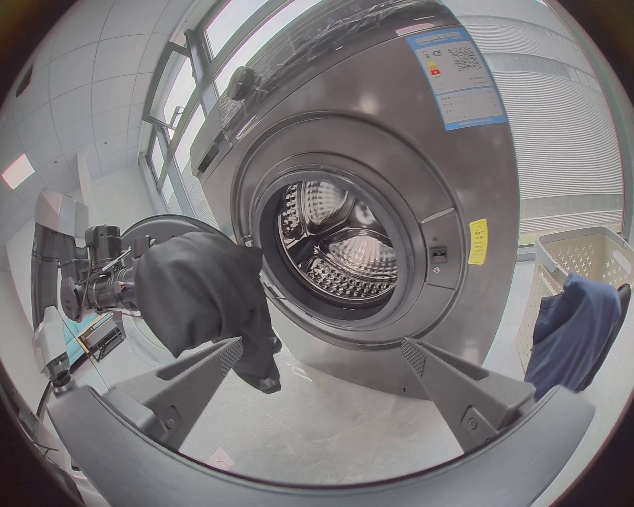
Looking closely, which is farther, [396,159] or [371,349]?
[371,349]

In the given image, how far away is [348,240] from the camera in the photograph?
1.925 feet

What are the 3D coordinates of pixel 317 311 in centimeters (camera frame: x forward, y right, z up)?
(38.7, -0.1, -13.4)

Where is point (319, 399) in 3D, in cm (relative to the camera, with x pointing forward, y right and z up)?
(45.5, 0.8, -47.9)

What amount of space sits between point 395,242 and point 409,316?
134 millimetres

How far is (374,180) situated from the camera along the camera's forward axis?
0.189 metres

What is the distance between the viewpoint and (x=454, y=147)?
121 mm

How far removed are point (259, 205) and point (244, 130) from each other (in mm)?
134

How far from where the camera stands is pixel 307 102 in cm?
16.9

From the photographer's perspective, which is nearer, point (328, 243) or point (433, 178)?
point (433, 178)

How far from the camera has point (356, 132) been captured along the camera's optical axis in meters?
0.167

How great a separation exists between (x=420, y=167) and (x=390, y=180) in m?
0.037

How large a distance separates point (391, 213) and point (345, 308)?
0.876ft

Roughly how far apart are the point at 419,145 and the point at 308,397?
0.694 m

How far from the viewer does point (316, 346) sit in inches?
17.85

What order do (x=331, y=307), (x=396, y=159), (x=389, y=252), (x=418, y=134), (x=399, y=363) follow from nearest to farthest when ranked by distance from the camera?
(x=418, y=134), (x=396, y=159), (x=399, y=363), (x=331, y=307), (x=389, y=252)

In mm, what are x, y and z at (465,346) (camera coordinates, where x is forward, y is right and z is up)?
(203, 241, -151)

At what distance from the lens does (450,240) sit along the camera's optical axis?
167 mm

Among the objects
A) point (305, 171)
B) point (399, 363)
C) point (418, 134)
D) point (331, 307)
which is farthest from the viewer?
point (331, 307)

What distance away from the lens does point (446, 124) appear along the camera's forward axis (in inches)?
4.47

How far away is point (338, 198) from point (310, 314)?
1.167 ft

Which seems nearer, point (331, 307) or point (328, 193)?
point (331, 307)

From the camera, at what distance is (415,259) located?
203 millimetres
